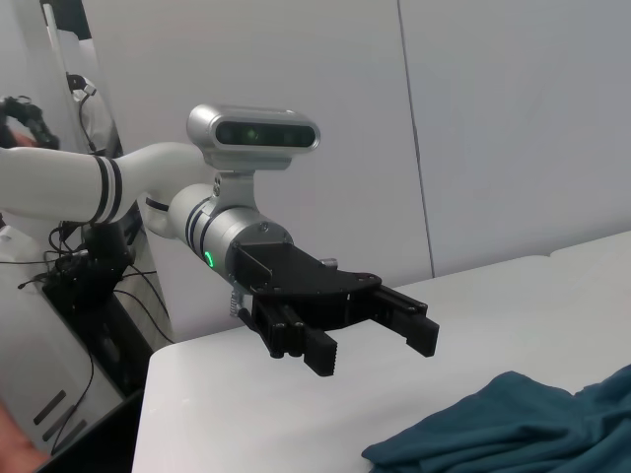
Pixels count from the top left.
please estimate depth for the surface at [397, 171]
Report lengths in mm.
882 millimetres
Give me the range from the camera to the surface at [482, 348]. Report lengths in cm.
67.6 centimetres
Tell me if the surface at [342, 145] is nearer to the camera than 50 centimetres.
no
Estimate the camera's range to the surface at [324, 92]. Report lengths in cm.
82.6 centimetres
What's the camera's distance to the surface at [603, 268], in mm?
825 millimetres
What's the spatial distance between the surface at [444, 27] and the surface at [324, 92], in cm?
18.6 centimetres
